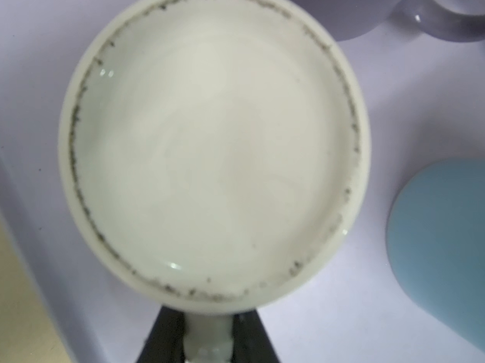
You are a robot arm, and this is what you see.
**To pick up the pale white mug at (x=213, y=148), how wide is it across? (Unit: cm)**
Somewhere near 7.1 cm.

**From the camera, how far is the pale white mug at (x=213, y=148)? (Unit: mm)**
It's about 65 mm away.

